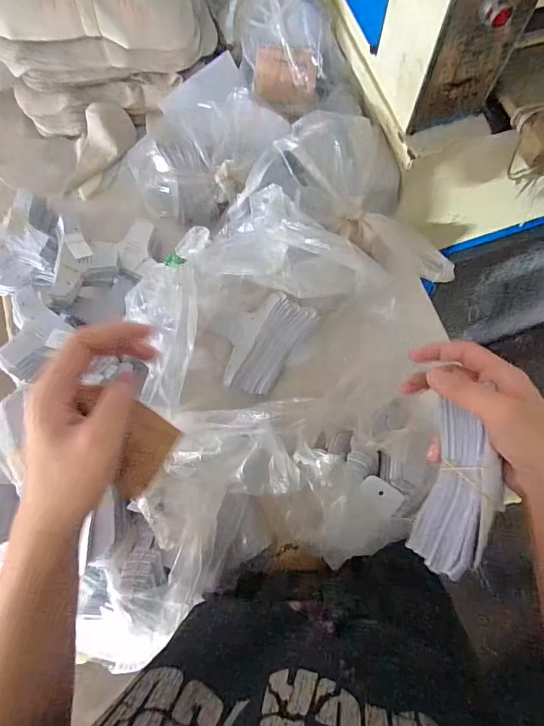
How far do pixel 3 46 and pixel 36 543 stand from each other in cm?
74.8

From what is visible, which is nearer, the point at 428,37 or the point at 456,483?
the point at 456,483

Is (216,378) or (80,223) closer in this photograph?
(216,378)

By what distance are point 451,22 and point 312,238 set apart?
263 mm

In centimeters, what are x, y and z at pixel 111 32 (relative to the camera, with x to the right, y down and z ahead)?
(-23.4, -48.2, 63.9)

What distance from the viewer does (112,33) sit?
2.097ft

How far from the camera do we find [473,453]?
344 millimetres

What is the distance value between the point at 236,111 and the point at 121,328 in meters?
0.48

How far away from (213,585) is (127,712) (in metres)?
0.20

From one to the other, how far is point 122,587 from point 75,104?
0.72 meters

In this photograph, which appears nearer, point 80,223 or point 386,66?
point 386,66

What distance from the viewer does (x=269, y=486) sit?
442 mm

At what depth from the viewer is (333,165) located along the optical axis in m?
0.58

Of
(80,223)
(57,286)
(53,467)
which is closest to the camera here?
(53,467)

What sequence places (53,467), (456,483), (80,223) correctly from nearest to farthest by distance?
1. (53,467)
2. (456,483)
3. (80,223)

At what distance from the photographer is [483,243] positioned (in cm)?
95.4

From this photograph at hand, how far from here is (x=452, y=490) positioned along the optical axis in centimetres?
34.9

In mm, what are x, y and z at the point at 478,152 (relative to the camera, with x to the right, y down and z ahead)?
(296, -302, 628)

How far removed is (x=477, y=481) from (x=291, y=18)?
2.209 ft

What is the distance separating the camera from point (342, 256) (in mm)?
452

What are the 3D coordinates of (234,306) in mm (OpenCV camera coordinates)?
(-50, -76, 584)

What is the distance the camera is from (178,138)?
639 mm

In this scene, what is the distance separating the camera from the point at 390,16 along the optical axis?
0.53m
